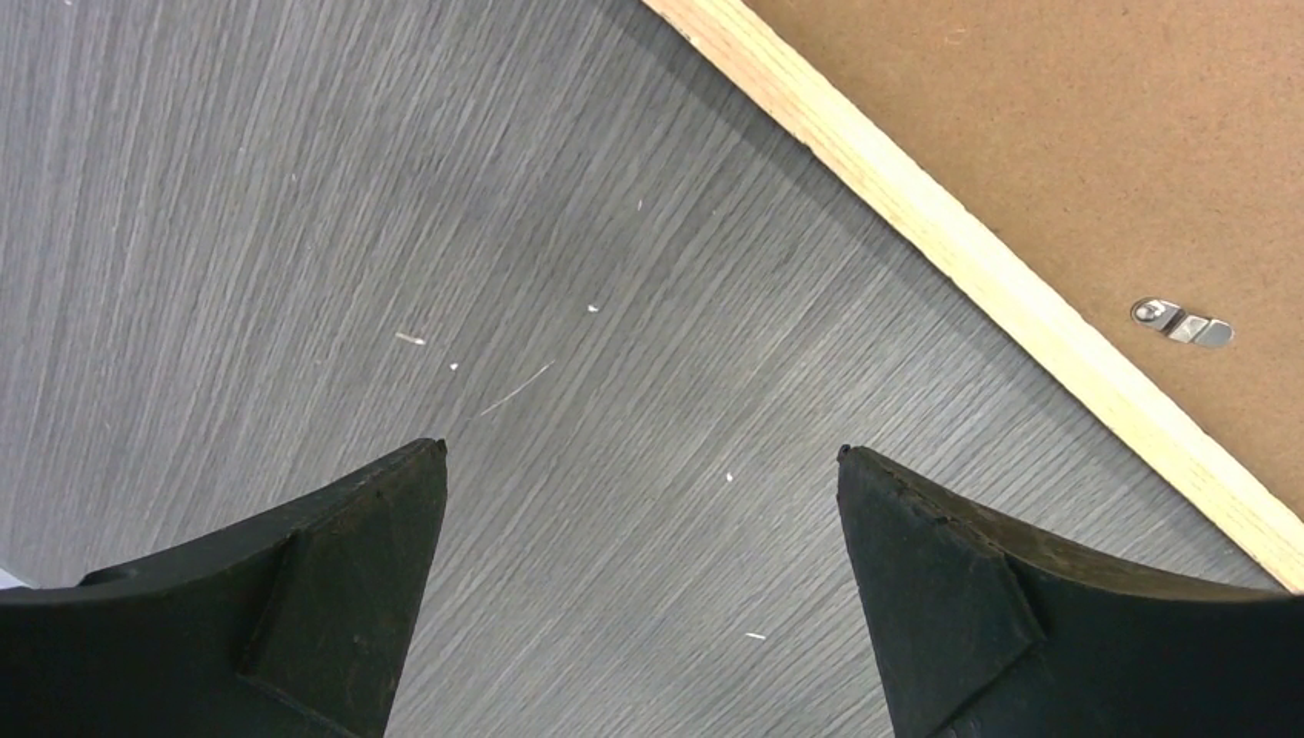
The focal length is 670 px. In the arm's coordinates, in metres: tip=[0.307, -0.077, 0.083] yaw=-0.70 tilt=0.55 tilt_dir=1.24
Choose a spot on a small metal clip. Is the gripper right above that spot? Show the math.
Small metal clip: pixel (1192, 329)
Going straight down, the gripper lands at: (689, 355)
Gap right in the picture ≈ 0.135 m
Gap up in the picture ≈ 0.020 m
Picture right, in the arm's axes = (cos(yaw), sin(yaw)) = (cos(-0.70), sin(-0.70)) = (0.765, -0.644)
Picture up, in the arm's axes = (-sin(yaw), cos(yaw)) = (0.644, 0.765)
Move = gap right * picture right + gap up * picture up = 0.135 * (0.765, -0.644) + 0.020 * (0.644, 0.765) = (0.116, -0.072) m
Target = tip + move = (0.307, -0.077) + (0.116, -0.072) = (0.423, -0.149) m
Length of the move = sqrt(0.116^2 + (-0.072)^2) = 0.137 m
Lined up (within 0.02 m)? 0.137 >= 0.02, so no
